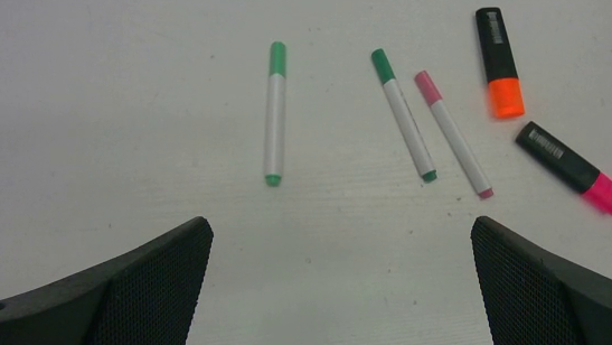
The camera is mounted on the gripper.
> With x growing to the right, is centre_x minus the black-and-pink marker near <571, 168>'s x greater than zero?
No
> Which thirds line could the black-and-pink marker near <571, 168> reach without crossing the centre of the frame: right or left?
Right
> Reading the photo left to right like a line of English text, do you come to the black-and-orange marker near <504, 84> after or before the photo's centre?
After
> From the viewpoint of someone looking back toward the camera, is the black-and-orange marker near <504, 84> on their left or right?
Left
